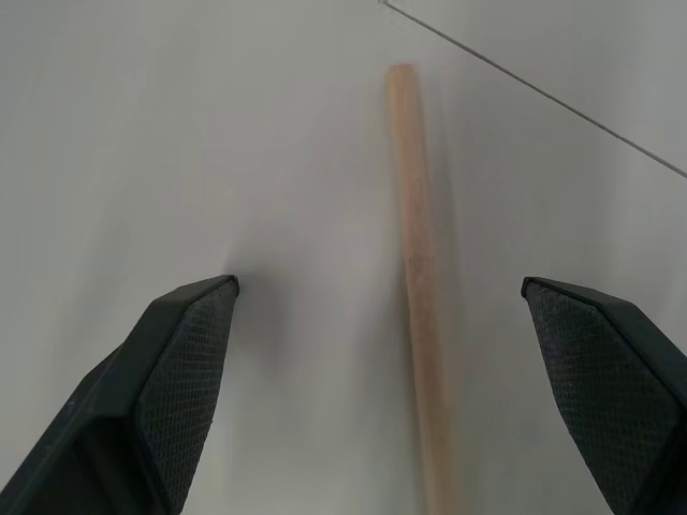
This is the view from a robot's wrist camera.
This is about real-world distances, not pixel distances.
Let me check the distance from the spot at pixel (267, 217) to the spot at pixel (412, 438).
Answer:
6.6 centimeters.
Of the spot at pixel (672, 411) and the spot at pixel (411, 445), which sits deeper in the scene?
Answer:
The spot at pixel (411, 445).
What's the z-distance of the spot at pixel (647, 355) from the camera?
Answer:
6.3 centimeters.
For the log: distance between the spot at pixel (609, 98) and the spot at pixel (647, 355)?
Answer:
8.9 centimeters.
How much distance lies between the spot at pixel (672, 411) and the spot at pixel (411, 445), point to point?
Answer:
6.2 centimeters.
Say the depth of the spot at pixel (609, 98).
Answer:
12.1 centimeters.
